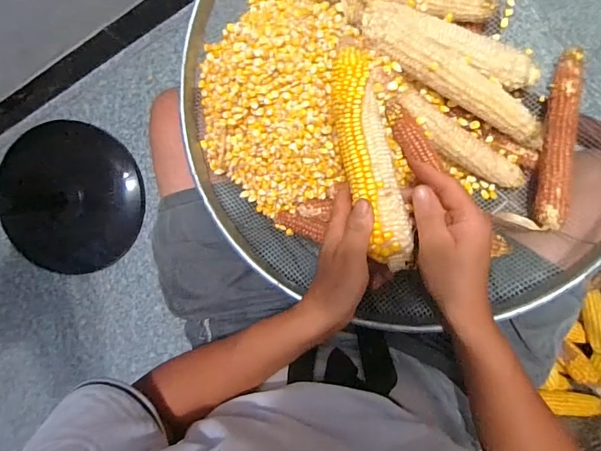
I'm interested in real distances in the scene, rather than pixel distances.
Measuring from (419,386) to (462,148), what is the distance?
267mm

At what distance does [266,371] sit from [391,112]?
0.973 feet

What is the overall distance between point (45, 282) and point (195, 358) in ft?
2.471

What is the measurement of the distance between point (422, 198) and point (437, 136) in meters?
0.120

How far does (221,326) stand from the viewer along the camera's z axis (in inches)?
18.94

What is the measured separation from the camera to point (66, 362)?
3.137 ft

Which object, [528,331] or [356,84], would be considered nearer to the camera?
[356,84]

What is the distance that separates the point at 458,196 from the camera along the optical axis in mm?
367

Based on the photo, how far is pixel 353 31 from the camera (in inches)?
16.59

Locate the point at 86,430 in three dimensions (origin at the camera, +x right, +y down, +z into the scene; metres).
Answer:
(-0.153, 0.147, 0.286)

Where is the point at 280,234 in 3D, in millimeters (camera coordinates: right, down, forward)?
(-26, 12, 502)

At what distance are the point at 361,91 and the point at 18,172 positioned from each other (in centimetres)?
89.3

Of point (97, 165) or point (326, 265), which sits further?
point (97, 165)

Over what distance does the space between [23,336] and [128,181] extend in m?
0.451

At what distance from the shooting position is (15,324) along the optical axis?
0.958m

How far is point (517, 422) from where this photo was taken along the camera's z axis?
34.4cm

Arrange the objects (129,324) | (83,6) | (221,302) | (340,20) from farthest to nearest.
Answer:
(129,324)
(83,6)
(221,302)
(340,20)

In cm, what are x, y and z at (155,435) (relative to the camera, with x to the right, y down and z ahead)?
(-12.1, 17.5, 33.3)

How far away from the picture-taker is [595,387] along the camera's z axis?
77.4cm

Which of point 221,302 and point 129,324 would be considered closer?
point 221,302

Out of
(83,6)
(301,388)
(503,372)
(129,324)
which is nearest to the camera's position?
(503,372)

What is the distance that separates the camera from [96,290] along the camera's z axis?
945 mm

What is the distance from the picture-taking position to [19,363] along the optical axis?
965 mm
